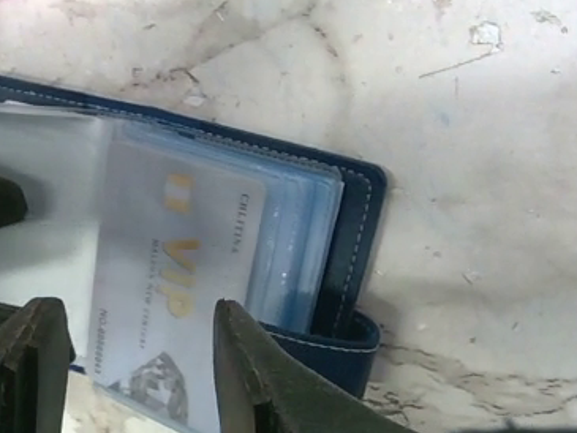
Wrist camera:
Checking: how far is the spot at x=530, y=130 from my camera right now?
about 17.3 cm
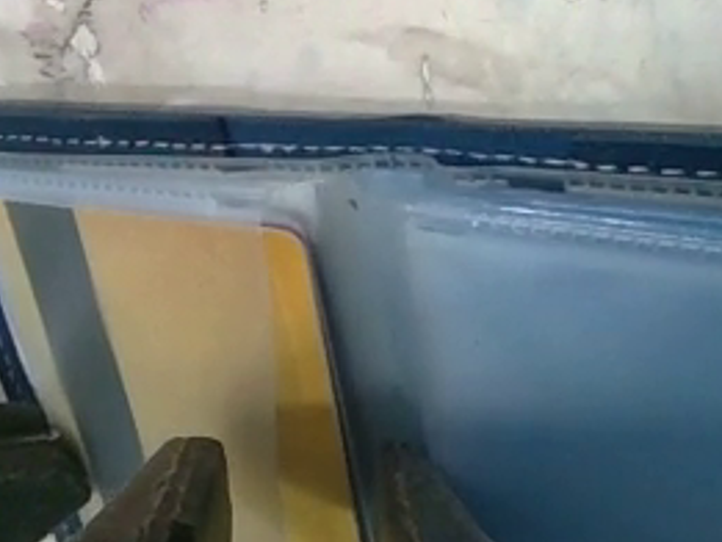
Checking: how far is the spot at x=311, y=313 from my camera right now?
about 14.2 cm
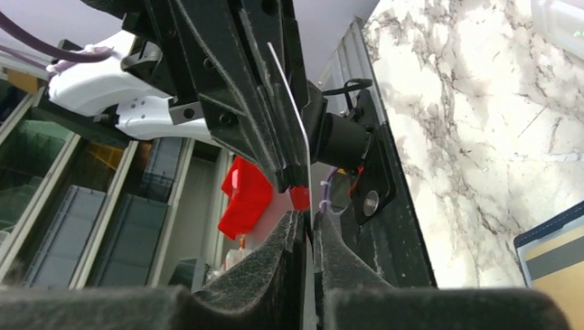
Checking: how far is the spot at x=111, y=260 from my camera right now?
about 221.6 cm
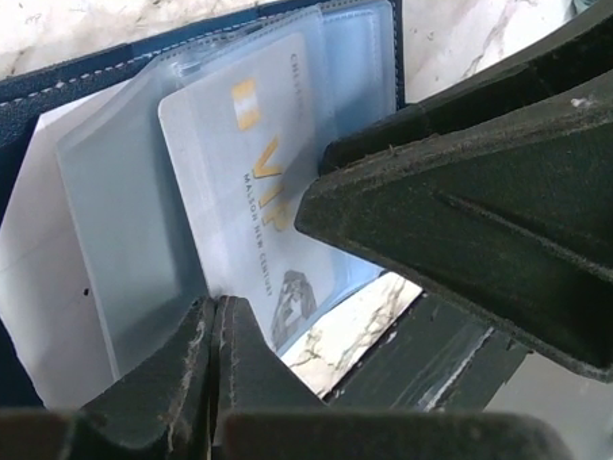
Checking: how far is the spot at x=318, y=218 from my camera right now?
about 14.8 cm
